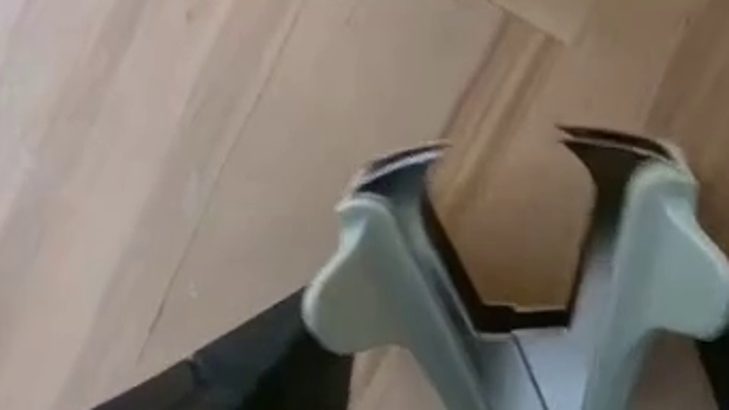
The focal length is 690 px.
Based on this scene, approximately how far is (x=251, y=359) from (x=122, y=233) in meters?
0.07

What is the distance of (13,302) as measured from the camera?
14.6cm

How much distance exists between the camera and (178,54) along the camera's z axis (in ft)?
0.42

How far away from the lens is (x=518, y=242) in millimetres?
115

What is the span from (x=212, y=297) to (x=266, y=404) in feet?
0.20

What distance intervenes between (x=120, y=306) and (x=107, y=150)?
30 mm

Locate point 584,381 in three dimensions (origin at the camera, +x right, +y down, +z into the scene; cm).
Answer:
(3.2, 2.6, 9.9)

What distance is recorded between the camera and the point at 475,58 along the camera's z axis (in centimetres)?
11.3

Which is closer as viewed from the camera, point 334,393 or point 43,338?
point 334,393

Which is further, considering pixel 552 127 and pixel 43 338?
pixel 43 338

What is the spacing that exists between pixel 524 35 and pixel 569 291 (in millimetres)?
42

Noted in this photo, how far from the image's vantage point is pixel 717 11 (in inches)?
4.00

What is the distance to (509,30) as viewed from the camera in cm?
11.1

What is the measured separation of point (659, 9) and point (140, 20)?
0.296 ft

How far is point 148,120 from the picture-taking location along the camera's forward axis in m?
0.13

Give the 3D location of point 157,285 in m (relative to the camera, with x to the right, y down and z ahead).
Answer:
(-0.038, 0.015, 0.136)

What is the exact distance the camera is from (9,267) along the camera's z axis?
0.15m

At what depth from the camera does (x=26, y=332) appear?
0.480 ft

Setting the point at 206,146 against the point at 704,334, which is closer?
the point at 704,334

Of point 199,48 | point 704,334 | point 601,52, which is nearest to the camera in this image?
point 704,334

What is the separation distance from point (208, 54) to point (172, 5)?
0.01m

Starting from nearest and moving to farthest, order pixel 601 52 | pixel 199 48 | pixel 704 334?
pixel 704 334, pixel 601 52, pixel 199 48

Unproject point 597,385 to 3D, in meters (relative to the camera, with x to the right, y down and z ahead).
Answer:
(0.033, 0.026, 0.095)
